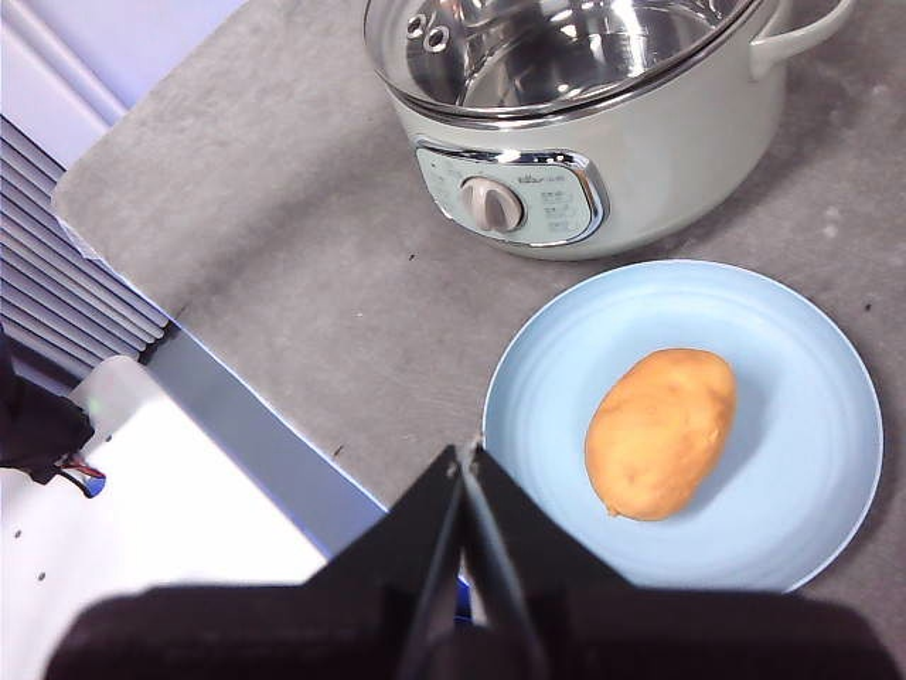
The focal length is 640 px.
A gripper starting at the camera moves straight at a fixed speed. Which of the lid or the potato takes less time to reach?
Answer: The potato
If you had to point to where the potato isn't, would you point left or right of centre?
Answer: Left
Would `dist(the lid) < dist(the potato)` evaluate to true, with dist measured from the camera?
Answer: No
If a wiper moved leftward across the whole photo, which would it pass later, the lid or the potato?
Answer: The lid
